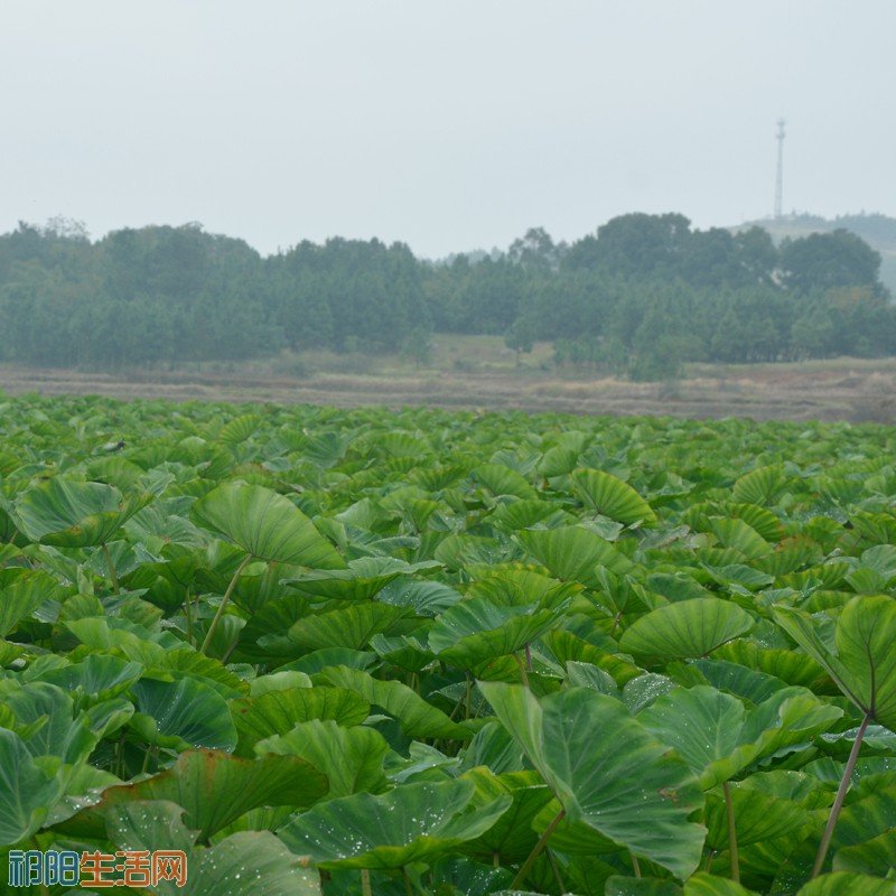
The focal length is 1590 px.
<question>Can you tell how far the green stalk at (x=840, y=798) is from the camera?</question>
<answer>2.30 m</answer>
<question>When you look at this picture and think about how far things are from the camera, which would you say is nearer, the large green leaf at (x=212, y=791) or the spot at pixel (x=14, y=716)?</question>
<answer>the large green leaf at (x=212, y=791)</answer>
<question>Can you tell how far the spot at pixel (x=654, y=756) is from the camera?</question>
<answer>2.20 m</answer>
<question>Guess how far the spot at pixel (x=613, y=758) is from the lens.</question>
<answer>2.20 m</answer>
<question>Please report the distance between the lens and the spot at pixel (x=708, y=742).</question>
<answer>2.53 m</answer>
